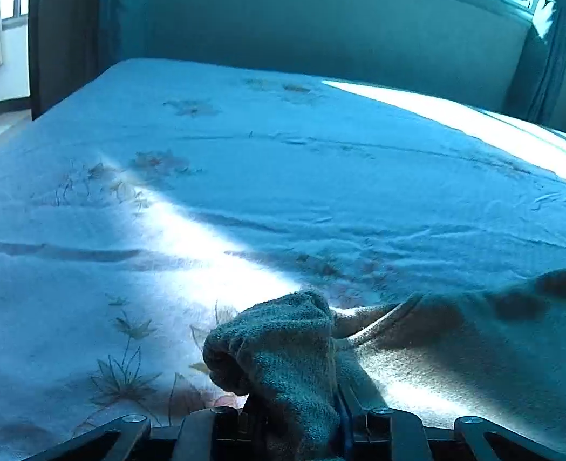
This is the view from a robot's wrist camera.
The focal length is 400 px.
Input: Which is further into the scene, the point at column 294, row 68 or the point at column 271, row 196?
Output: The point at column 294, row 68
Input: Range to the point at column 416, row 361? (Unit: inches)
Output: 8.1 inches
Input: Of the point at column 190, row 318 and the point at column 556, row 288, which sits deeper in the scene?
Output: The point at column 556, row 288
Input: Estimate the camera's range to the point at column 36, row 448. (Unit: inches)
Output: 5.4 inches
